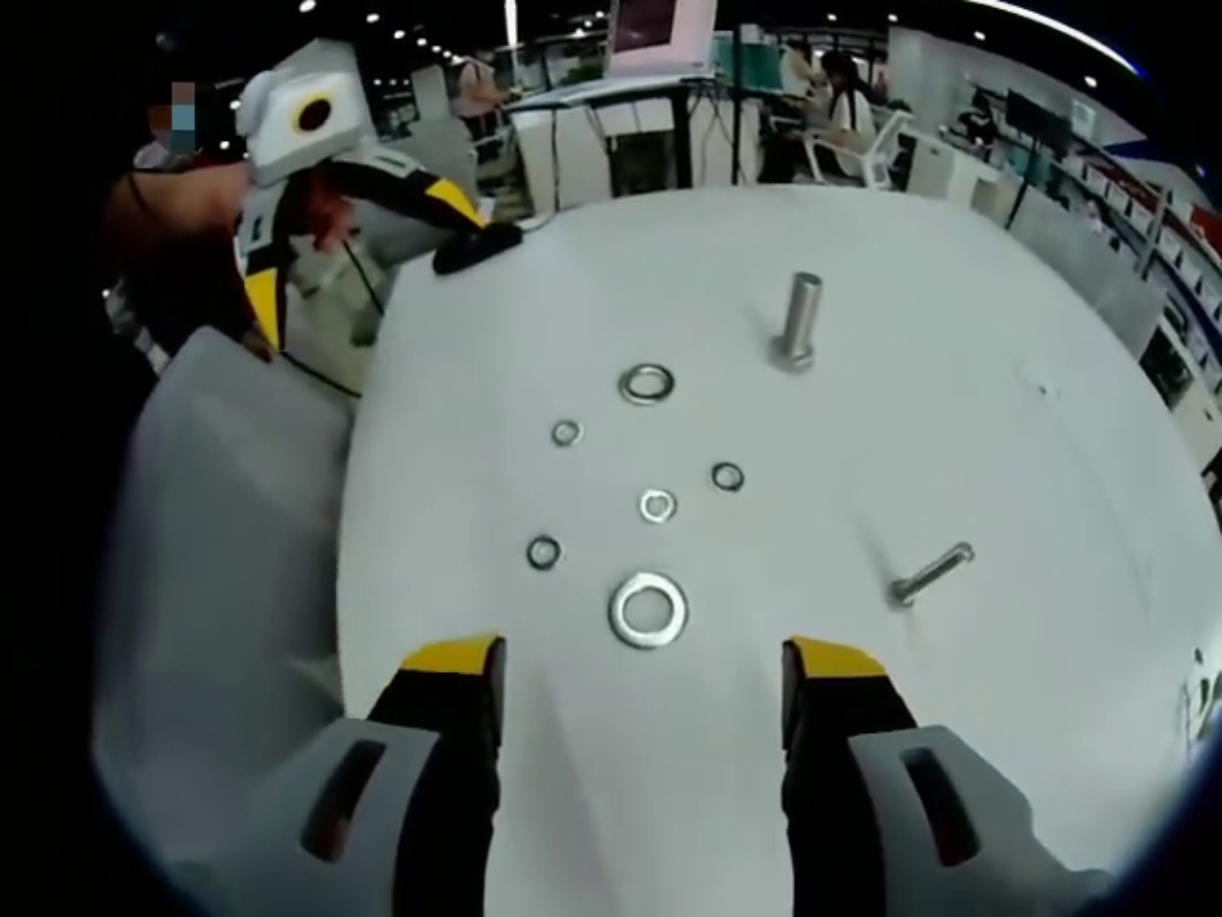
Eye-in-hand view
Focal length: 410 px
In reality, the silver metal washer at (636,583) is 0.03 m wide.
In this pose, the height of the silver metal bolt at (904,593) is 0.06 m.
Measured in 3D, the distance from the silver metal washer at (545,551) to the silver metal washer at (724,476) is 0.10 m.
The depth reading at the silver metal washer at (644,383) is 0.25 m.
